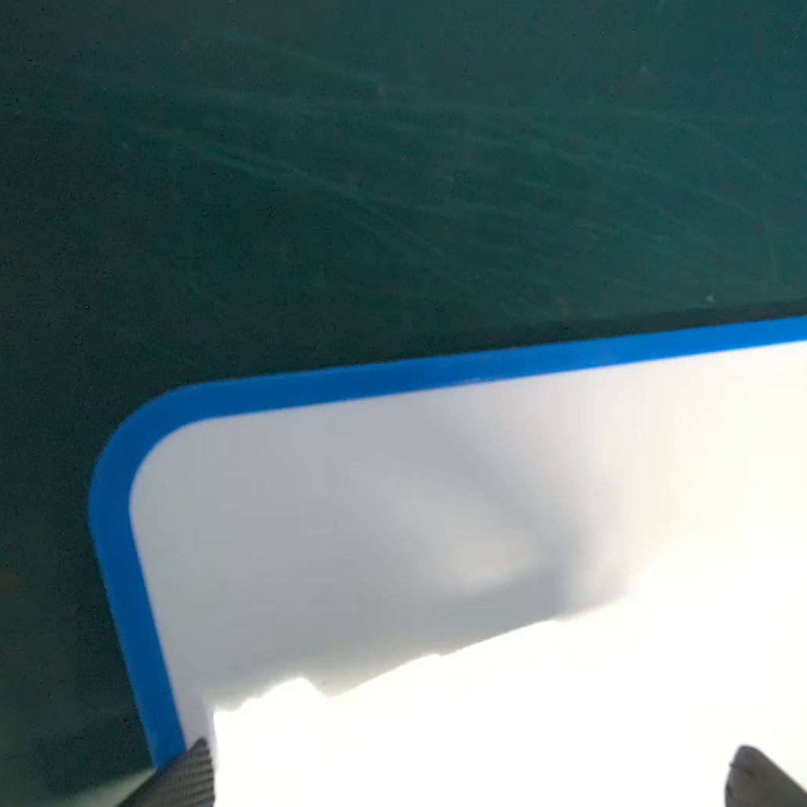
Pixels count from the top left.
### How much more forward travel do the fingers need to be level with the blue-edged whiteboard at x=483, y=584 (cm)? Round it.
Approx. 3cm.

